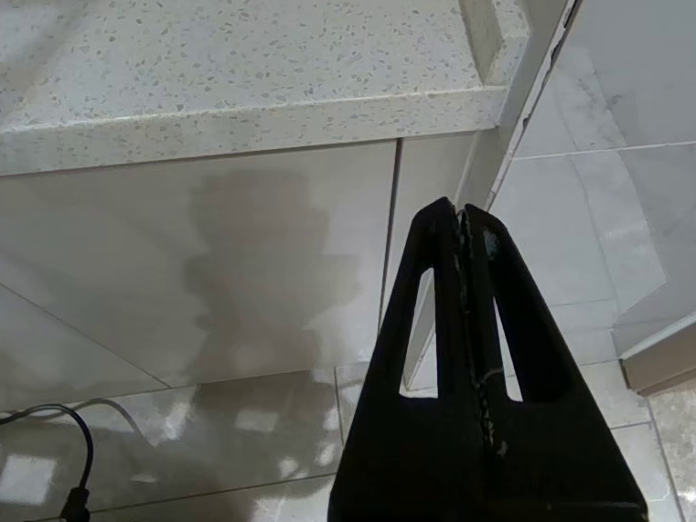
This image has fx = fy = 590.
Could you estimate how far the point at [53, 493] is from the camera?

981 millimetres.

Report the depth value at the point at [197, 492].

980 millimetres.

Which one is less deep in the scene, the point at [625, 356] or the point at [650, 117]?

The point at [650, 117].

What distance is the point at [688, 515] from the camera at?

968 millimetres.

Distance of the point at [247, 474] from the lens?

986 millimetres.

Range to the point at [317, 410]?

1011 millimetres.

